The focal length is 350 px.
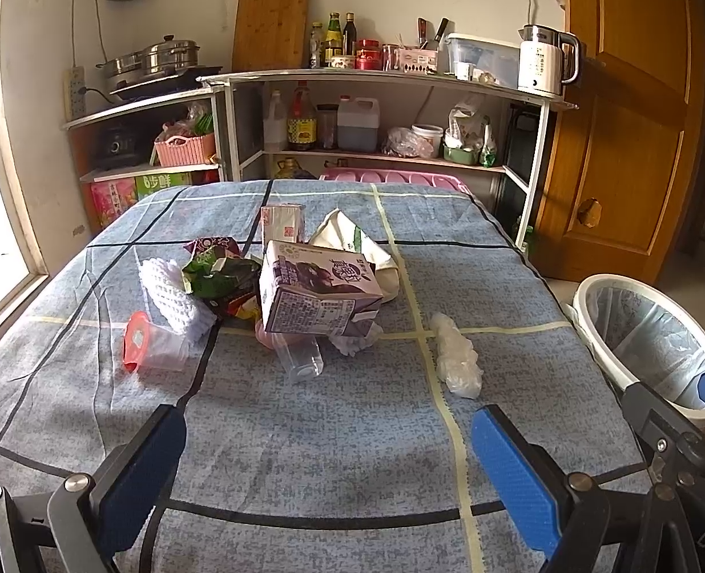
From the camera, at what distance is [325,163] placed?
1.394 meters

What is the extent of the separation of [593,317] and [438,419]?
1.053 ft

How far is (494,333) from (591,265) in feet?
4.463

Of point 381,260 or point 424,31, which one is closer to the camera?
point 381,260

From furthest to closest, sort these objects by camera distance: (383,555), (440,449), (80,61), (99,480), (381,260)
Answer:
(80,61) > (381,260) > (440,449) > (383,555) > (99,480)

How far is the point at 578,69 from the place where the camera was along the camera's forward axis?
2.430 ft

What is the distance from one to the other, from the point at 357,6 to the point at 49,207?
4.805 feet

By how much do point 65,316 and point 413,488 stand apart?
1.154ft

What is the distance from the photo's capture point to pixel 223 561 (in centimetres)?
12.5

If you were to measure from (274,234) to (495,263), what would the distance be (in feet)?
0.797

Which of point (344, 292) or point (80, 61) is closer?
point (344, 292)

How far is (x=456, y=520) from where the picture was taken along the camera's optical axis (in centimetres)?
15.0

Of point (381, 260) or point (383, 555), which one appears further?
point (381, 260)

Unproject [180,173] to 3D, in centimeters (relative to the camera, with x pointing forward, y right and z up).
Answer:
(115.0, -63.1, 42.8)

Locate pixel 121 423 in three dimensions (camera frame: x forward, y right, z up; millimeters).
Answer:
(181, -151, -89)

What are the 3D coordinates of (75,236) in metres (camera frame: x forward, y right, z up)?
(1.130, -1.158, 0.230)

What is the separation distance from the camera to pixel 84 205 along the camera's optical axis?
115.5 cm

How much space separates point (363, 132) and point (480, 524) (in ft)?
4.355

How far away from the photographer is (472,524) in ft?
0.484

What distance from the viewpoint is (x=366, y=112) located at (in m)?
1.220

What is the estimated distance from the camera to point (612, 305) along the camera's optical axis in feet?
1.282

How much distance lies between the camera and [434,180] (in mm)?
1276

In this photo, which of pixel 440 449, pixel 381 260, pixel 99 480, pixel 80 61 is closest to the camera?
pixel 99 480
